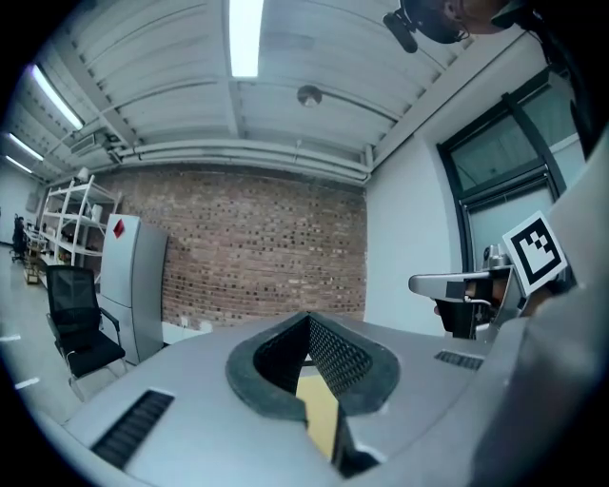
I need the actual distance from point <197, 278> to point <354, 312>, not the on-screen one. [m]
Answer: 2.0 m
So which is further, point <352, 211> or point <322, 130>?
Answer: point <352, 211>
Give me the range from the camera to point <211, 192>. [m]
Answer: 1.6 m
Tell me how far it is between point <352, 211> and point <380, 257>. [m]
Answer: 0.7 m
